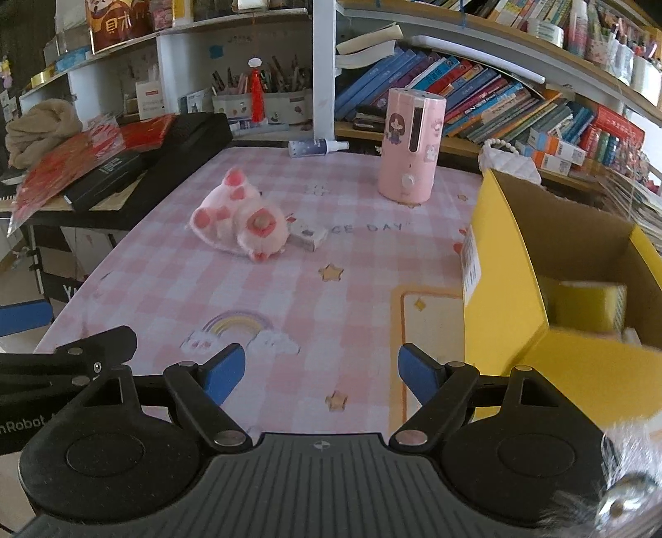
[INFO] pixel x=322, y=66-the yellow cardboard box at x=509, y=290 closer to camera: the yellow cardboard box at x=509, y=290
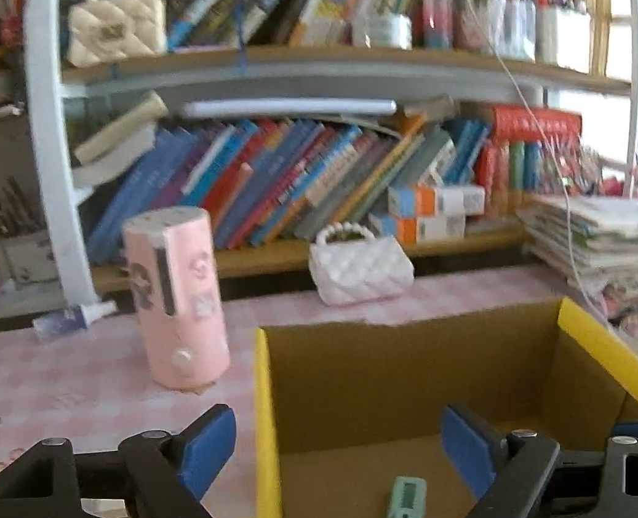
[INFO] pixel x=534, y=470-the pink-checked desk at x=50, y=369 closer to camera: pixel x=534, y=470
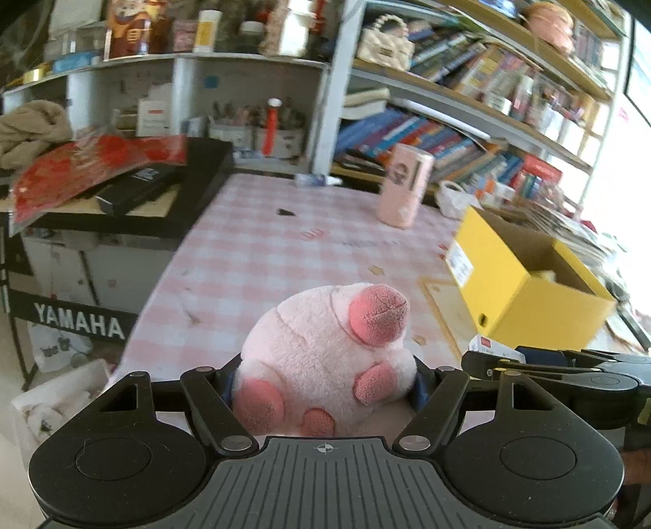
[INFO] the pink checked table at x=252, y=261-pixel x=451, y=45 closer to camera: the pink checked table at x=252, y=261
